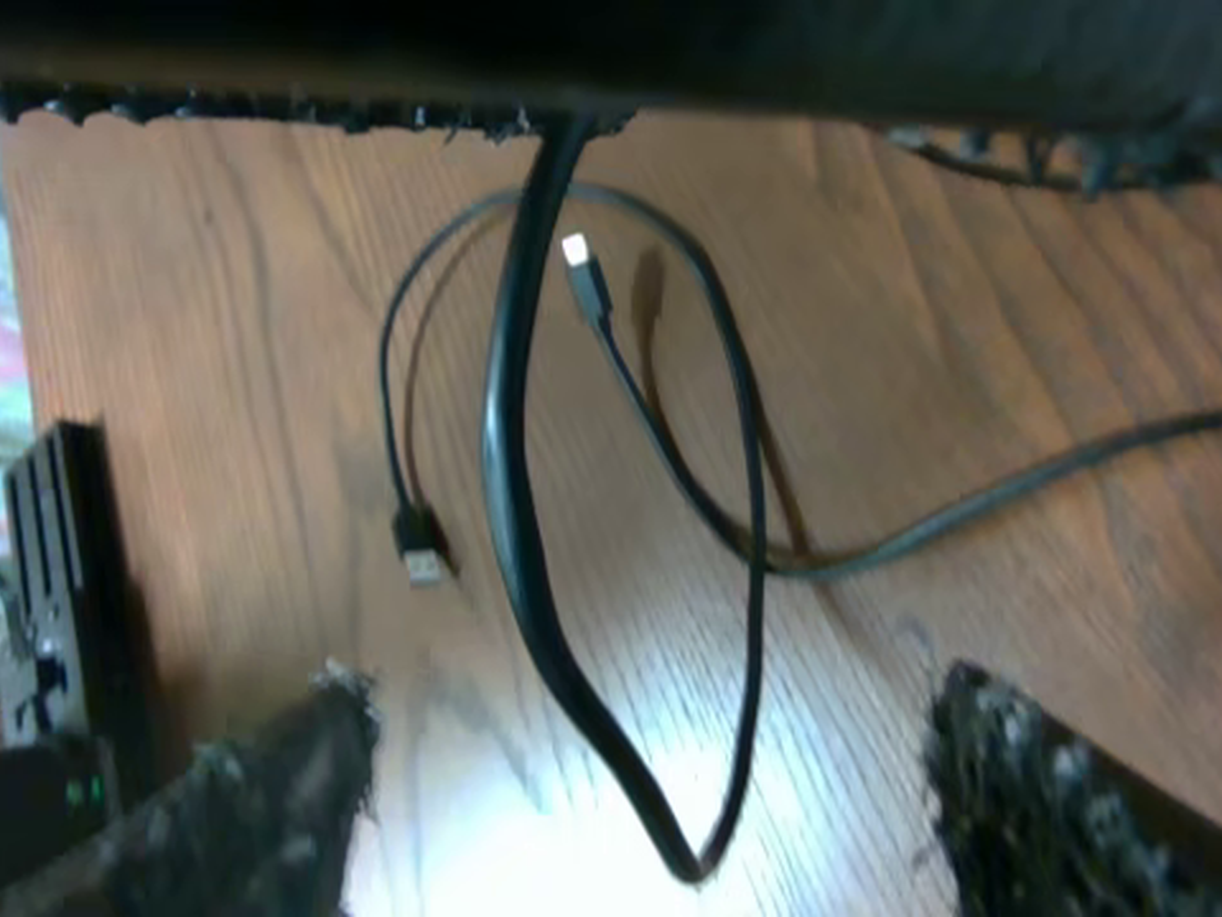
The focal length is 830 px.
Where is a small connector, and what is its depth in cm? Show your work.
Location: (421, 543)
Edge pixels: (409, 508), (434, 583)
Size in pixels = √((434 - 409)² + (583 - 508)²) = 79 px
True size ≈ 3.1 cm
Distance from the camera = focal length × true size / size in pixels = 830 × 3.1 / 79 = 32.6 cm
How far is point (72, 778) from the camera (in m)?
0.359
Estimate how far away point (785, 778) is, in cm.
24.3
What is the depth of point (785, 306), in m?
0.269
